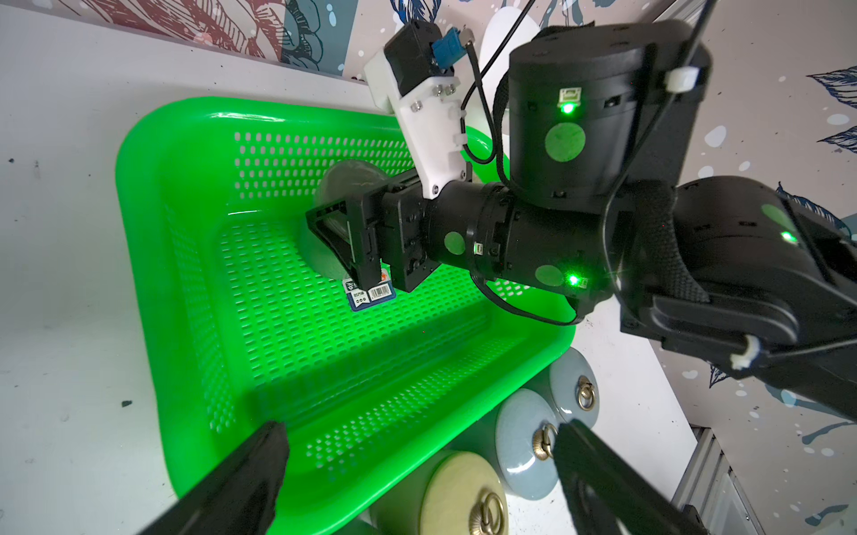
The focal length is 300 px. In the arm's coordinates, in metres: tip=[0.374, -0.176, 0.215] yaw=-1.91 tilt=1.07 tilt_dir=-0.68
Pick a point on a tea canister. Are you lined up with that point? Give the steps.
Tea canister: at (345, 178)
Spot straight below the gripper: (294, 435)
Gap right in the image ≈ -0.013 m, ignoring height (the point only appears right of the landing spot because of the viewpoint)
Gap up in the image ≈ 0.175 m
Image right, in the arm's axes = (cos(yaw), sin(yaw)) = (cos(-1.91), sin(-1.91)) = (-0.333, -0.943)
Image up, in the arm's axes = (-sin(yaw), cos(yaw)) = (0.943, -0.333)
Move = gap right × image right + gap up × image up = -0.013 × (-0.333, -0.943) + 0.175 × (0.943, -0.333) = (0.169, -0.046) m
Target = tip + move = (0.374, -0.176) + (0.169, -0.046) = (0.543, -0.222) m
Length of the move = √(0.169² + (-0.046)²) = 0.175 m
Lined up (within 0.02 m)? 0.175 ≥ 0.02, so no
